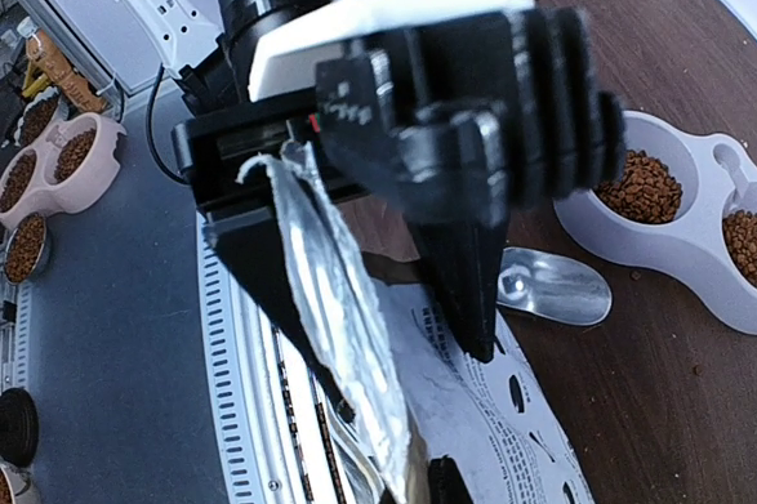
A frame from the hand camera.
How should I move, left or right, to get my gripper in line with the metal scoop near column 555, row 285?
right
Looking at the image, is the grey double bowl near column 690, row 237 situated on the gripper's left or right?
right
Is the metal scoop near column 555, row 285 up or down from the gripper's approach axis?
down
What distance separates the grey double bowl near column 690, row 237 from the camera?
around 13.2 inches
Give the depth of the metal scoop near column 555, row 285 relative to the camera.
around 13.5 inches
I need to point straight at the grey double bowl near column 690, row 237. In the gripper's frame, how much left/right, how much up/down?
right: 9.3 inches / down: 1.8 inches
